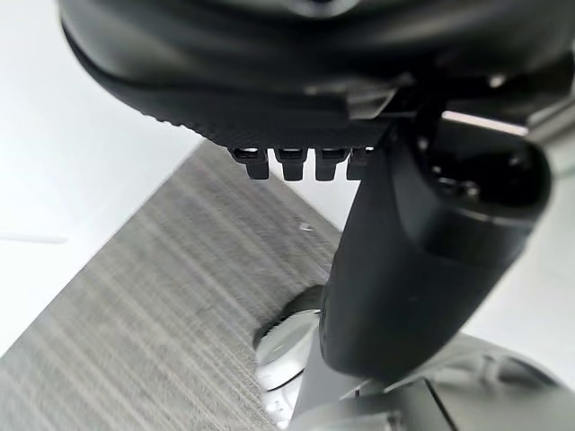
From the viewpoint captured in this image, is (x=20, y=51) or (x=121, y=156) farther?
(x=121, y=156)

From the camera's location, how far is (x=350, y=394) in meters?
0.08

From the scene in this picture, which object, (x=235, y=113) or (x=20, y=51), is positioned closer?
(x=235, y=113)

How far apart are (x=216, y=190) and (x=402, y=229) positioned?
2.125ft

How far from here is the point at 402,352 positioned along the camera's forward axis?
67 mm

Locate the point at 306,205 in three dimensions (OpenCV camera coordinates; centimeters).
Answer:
(1.6, -5.5, 63.1)

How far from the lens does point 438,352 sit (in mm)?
67

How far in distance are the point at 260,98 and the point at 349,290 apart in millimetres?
48

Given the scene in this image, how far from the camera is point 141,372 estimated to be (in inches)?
24.78

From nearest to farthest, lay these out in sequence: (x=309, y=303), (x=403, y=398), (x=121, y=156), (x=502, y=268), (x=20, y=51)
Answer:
1. (x=502, y=268)
2. (x=403, y=398)
3. (x=20, y=51)
4. (x=121, y=156)
5. (x=309, y=303)

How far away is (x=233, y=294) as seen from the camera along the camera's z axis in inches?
24.83

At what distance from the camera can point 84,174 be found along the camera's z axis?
1.464 feet

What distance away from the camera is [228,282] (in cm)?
63.3

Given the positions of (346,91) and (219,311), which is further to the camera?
(219,311)

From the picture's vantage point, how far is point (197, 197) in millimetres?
653

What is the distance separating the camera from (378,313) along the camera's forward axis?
0.205 ft

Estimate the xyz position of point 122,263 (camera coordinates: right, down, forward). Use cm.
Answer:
(-43.1, 8.5, 65.1)

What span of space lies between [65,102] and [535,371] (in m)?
0.48

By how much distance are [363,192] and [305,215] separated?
57.0 centimetres

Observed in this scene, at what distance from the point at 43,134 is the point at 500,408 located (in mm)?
498

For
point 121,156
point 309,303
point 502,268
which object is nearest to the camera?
point 502,268

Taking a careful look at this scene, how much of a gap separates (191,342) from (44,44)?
58.1cm

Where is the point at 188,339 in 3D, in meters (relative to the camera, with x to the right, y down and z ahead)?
(-0.262, 0.261, 0.629)
